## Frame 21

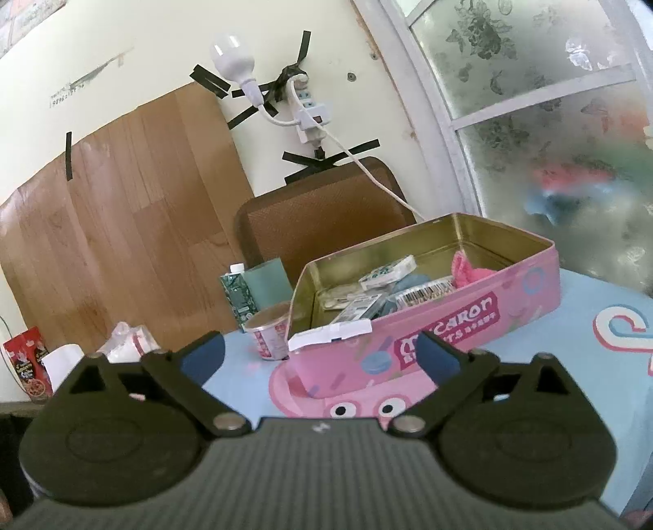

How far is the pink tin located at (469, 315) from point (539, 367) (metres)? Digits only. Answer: 0.189
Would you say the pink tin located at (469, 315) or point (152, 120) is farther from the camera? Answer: point (152, 120)
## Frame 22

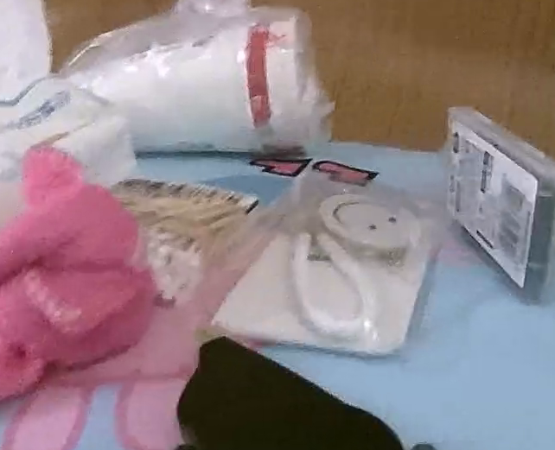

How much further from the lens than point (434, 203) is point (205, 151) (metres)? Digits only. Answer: 0.066
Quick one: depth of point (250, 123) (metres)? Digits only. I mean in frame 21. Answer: 0.579
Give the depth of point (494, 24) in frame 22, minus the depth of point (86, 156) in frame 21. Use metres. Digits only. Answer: -0.126
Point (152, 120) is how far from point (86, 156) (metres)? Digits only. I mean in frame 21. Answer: 0.183
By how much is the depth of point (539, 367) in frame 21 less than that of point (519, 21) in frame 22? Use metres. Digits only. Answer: 0.305
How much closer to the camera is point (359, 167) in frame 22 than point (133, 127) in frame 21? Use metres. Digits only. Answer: 0.166
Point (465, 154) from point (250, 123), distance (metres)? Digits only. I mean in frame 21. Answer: 0.473
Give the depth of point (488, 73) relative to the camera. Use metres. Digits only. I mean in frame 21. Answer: 0.398
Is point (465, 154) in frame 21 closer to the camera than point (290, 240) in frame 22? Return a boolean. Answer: False
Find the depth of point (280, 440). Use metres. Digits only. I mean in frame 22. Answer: 0.133
